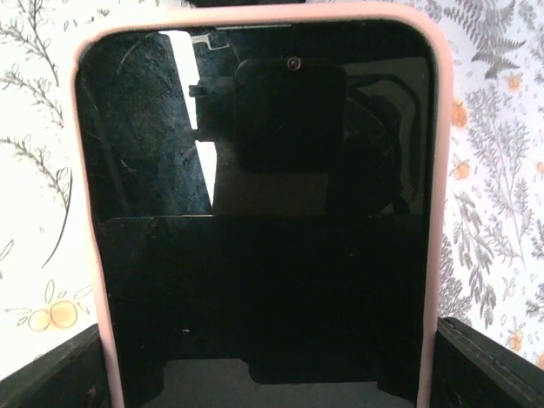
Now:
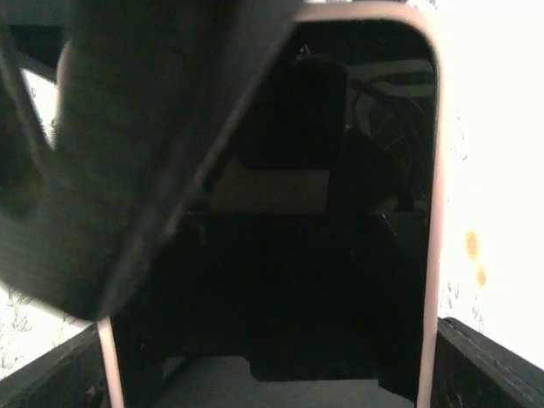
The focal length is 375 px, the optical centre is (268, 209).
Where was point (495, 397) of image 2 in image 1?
on the gripper
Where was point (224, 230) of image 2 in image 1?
moved
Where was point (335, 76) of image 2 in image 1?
moved
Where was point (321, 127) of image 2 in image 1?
moved
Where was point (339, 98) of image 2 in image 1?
moved
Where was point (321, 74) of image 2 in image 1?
moved
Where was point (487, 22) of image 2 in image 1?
out of view
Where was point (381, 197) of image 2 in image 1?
moved
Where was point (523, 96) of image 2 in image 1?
out of view
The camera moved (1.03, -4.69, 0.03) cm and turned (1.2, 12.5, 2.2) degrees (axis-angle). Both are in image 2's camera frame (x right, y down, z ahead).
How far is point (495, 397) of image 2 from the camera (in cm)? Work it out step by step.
In image 1: it moves with the camera, so can't triangulate
Depth ≈ 6.9 cm
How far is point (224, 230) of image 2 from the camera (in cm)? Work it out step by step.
In image 1: it moved, so can't triangulate
Depth ≈ 7.6 cm
